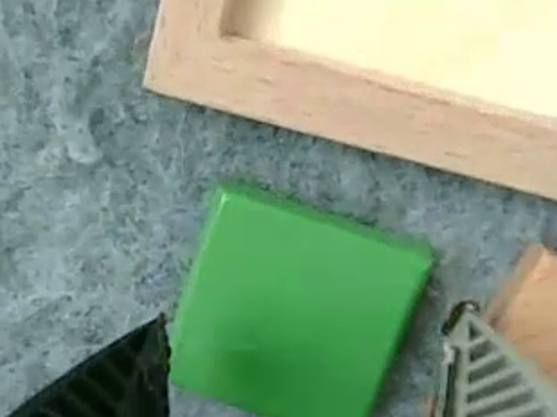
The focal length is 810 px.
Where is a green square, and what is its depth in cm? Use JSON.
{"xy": [299, 297], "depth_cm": 12.8}
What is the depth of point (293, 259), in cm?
12.6
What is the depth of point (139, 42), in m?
0.127
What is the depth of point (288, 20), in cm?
12.1
